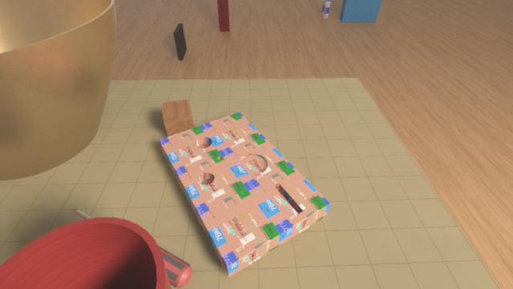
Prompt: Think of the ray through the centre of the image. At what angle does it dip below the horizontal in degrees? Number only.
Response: 43

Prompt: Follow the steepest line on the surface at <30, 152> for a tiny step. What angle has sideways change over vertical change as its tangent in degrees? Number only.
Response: 28

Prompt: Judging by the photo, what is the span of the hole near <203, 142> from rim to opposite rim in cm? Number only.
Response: 2

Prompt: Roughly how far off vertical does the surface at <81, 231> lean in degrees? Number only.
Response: 6

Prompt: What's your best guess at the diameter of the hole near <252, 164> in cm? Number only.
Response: 3

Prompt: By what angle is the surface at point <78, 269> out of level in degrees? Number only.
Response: 85

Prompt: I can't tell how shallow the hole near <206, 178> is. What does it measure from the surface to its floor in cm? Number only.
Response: 1

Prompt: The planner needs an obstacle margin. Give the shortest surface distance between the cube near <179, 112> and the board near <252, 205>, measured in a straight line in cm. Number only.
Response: 1

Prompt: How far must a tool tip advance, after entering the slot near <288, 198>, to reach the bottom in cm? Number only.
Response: 1

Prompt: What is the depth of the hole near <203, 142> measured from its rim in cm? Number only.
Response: 1

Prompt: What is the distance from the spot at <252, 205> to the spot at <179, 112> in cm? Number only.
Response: 15

